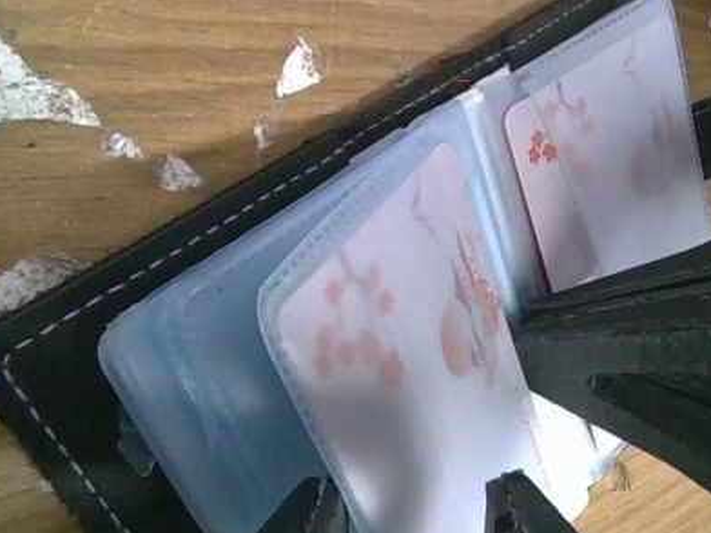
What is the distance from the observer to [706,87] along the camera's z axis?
188 millimetres

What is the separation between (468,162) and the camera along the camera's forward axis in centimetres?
12.2

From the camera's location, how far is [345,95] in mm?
114

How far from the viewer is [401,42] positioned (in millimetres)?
120

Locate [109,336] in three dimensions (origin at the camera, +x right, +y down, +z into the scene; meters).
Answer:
(-0.028, 0.008, 0.085)

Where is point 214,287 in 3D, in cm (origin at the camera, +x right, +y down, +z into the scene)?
(-1.7, 0.3, 8.8)

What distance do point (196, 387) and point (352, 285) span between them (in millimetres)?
23

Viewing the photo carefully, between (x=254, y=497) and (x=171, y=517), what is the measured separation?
12 millimetres

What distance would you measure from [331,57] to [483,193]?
0.04m

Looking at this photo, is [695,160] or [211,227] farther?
[695,160]

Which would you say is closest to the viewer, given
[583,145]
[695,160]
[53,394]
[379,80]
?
[53,394]

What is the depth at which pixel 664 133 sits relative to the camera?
6.07 inches

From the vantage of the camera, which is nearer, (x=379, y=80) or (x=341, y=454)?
(x=341, y=454)

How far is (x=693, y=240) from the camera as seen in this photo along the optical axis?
16.7 cm

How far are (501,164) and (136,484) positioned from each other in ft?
0.26

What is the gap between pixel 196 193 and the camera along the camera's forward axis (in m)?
0.10

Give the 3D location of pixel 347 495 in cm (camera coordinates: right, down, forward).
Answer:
(-0.1, 3.0, 9.5)

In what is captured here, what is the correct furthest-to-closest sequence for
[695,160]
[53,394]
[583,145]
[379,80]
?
[695,160] → [583,145] → [379,80] → [53,394]

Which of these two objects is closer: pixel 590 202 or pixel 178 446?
pixel 178 446

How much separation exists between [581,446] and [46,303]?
0.373 ft

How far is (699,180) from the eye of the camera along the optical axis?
16.5cm

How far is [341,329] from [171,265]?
2.4 centimetres

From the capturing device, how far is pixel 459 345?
0.375 ft
